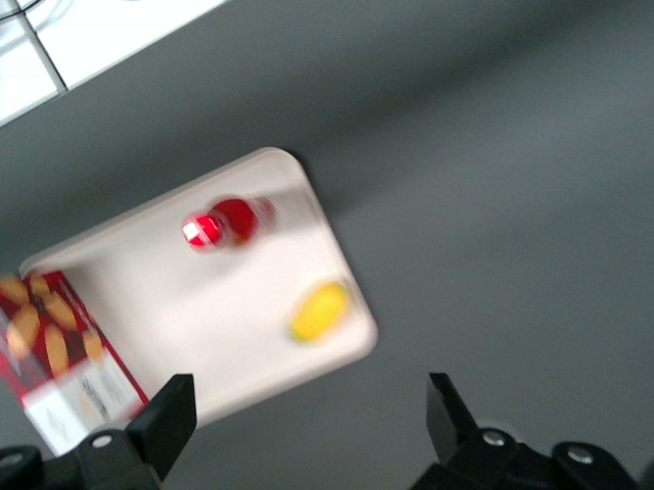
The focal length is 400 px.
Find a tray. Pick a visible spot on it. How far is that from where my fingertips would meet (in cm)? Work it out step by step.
Where the fingertips would meet: at (306, 380), depth ≈ 15.5 cm
Tray: at (195, 338), depth ≈ 48.9 cm
Forward = object depth - fingertip depth = 48.9 - 15.5 = 33.4 cm
Right of the fingertips ≈ -16.0 cm
Down from the fingertips ≈ 6.3 cm
Total distance = √(forward² + right² + down²) = √(33.4² + (-16.0)² + 6.3²) = 37.6 cm
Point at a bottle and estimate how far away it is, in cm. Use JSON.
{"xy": [226, 222], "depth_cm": 32.5}
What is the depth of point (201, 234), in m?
0.311
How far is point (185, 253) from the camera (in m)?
0.477
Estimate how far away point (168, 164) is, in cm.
46.4
